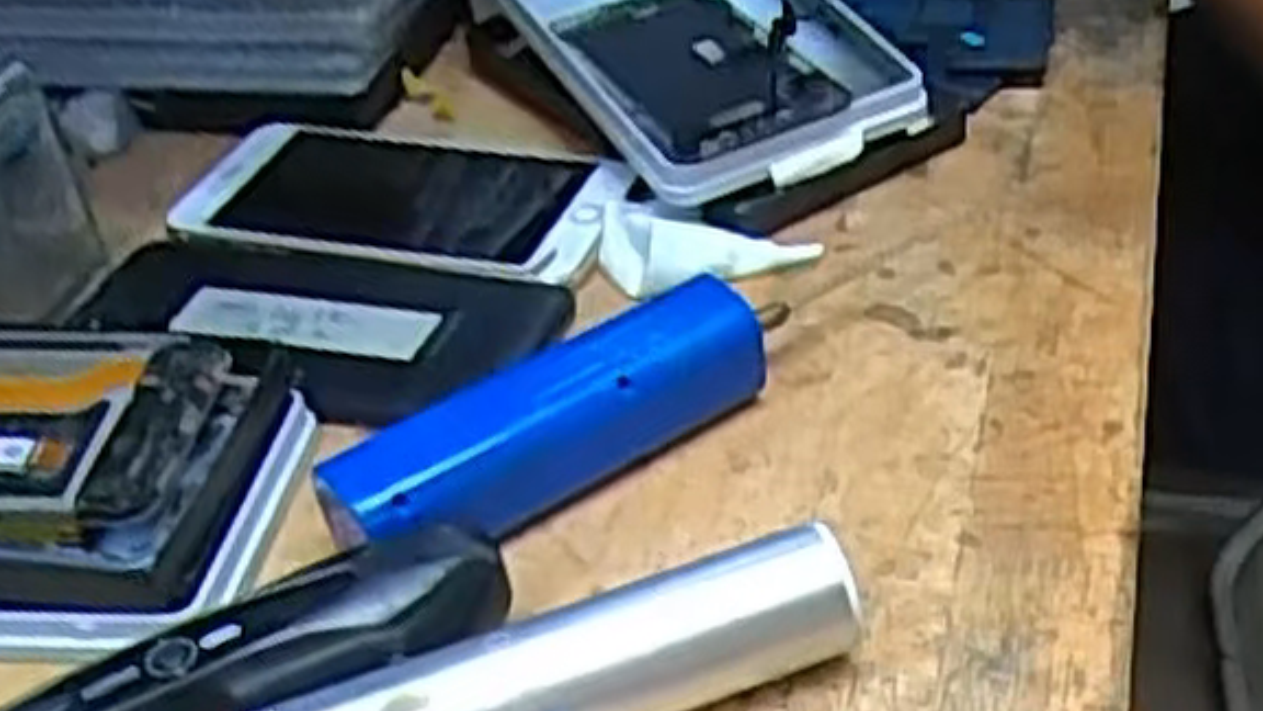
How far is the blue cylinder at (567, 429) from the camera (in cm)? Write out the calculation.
Edge pixels: (333, 539), (764, 324)
Physical span ≈ 13.4 cm
Apparent span = sqrt((764 - 333)^2 + (539 - 324)^2) = 482 px
Focal length ≈ 1640 px
Depth = focal length * physical span / apparent span = 1640 * 13.4 / 482 = 45.6 cm
